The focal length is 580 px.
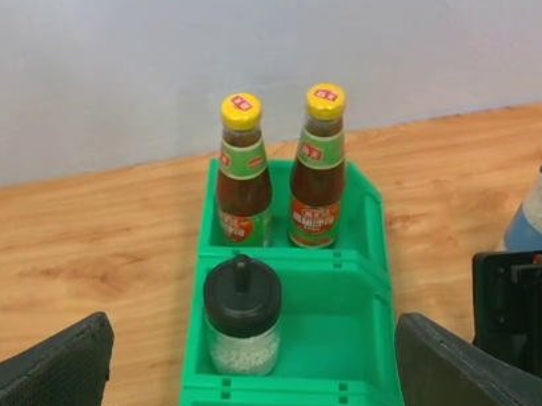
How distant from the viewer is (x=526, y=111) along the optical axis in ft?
2.468

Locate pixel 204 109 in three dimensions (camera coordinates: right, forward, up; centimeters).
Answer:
(-7.5, 64.8, 10.2)

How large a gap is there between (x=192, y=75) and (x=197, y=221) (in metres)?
0.155

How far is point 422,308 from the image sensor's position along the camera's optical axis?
22.27 inches

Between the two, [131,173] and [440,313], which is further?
[131,173]

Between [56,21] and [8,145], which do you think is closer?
[56,21]

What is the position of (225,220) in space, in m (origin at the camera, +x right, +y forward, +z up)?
(-0.043, 0.539, -0.017)

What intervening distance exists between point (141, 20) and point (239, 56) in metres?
0.106

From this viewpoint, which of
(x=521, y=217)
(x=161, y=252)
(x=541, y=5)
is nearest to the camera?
(x=521, y=217)

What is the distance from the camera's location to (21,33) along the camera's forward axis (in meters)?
0.533

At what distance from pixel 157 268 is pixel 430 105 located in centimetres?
38.9

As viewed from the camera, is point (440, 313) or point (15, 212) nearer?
point (440, 313)

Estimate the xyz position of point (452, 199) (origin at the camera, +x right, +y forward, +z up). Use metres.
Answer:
(0.203, 0.656, 0.003)

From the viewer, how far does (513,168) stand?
68.7 cm

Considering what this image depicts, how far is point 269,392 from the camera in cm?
42.7

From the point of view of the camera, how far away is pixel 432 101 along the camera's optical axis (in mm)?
721

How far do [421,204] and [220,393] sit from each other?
1.105ft

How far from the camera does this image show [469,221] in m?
0.635

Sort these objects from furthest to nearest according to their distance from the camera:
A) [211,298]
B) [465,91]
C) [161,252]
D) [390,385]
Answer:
[465,91] → [161,252] → [390,385] → [211,298]

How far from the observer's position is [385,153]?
700 millimetres

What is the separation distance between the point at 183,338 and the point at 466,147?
41.2 cm

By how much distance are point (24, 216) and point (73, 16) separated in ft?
0.753

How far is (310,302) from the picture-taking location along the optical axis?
21.24 inches
